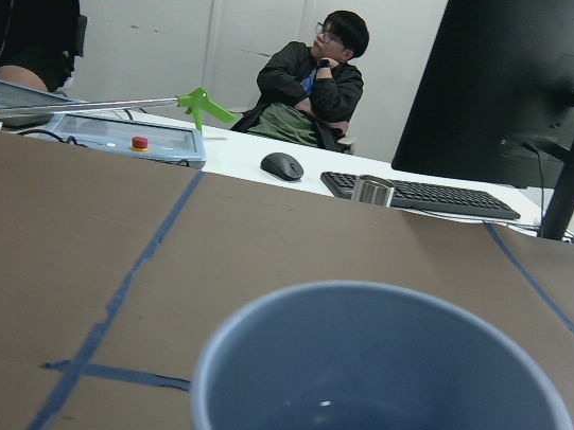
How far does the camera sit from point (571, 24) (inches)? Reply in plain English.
The camera sees point (571, 24) at a depth of 27.8in.
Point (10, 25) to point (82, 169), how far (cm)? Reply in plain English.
The real-world distance between point (10, 25) and point (82, 169) is approximately 122.2cm.
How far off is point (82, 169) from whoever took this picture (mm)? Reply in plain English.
The camera sees point (82, 169) at a depth of 582mm.
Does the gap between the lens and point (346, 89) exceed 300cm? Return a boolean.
false
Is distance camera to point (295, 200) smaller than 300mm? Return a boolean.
false
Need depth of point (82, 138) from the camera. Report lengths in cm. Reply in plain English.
In this image, the depth of point (82, 138) is roughly 93.2cm.
